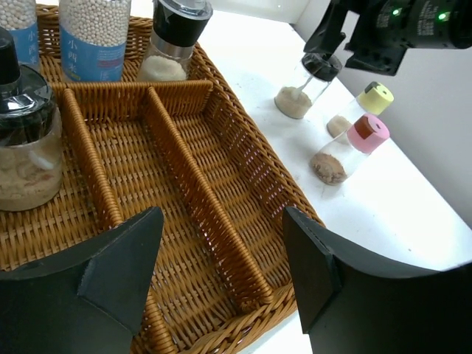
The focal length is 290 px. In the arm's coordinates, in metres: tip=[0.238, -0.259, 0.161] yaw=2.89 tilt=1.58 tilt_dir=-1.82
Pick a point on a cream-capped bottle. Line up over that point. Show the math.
Cream-capped bottle: pixel (375, 98)
Going straight down, the gripper lands at: (158, 295)
Offset right in the image ≈ 0.282 m
Offset up in the image ≈ 0.318 m
Image right, in the arm's axes = (cos(yaw), sin(yaw)) = (cos(2.89), sin(2.89)) = (-0.969, 0.249)
Image up, in the arm's axes = (-sin(yaw), cos(yaw)) = (-0.249, -0.969)
Move = offset right · image right + offset up · image up = 0.282 · (-0.969, 0.249) + 0.318 · (-0.249, -0.969) = (-0.352, -0.238) m
Target = tip + move = (0.238, -0.259) + (-0.352, -0.238) = (-0.114, -0.497) m
Distance to move = √((-0.352)² + (-0.238)²) = 0.425 m
Already lined up (within 0.02 m)? 0.425 ≥ 0.02, so no
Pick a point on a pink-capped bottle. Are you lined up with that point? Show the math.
Pink-capped bottle: pixel (346, 151)
Going straight down, the gripper lands at: (158, 295)
Offset right in the image ≈ 0.225 m
Offset up in the image ≈ 0.213 m
Image right, in the arm's axes = (cos(yaw), sin(yaw)) = (cos(2.89), sin(2.89)) = (-0.969, 0.249)
Image up, in the arm's axes = (-sin(yaw), cos(yaw)) = (-0.249, -0.969)
Move = offset right · image right + offset up · image up = 0.225 · (-0.969, 0.249) + 0.213 · (-0.249, -0.969) = (-0.271, -0.150) m
Target = tip + move = (0.238, -0.259) + (-0.271, -0.150) = (-0.033, -0.409) m
Distance to move = √((-0.271)² + (-0.150)²) = 0.310 m
Lined up (within 0.02 m)? 0.310 ≥ 0.02, so no
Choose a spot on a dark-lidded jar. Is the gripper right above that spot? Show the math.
Dark-lidded jar: pixel (26, 147)
Going straight down, the gripper lands at: (158, 295)
Offset right in the image ≈ -0.116 m
Offset up in the image ≈ 0.054 m
Image right, in the arm's axes = (cos(yaw), sin(yaw)) = (cos(2.89), sin(2.89)) = (-0.969, 0.249)
Image up, in the arm's axes = (-sin(yaw), cos(yaw)) = (-0.249, -0.969)
Move = offset right · image right + offset up · image up = -0.116 · (-0.969, 0.249) + 0.054 · (-0.249, -0.969) = (0.099, -0.081) m
Target = tip + move = (0.238, -0.259) + (0.099, -0.081) = (0.337, -0.340) m
Distance to move = √(0.099² + (-0.081)²) = 0.128 m
Lined up (within 0.02 m)? 0.128 ≥ 0.02, so no
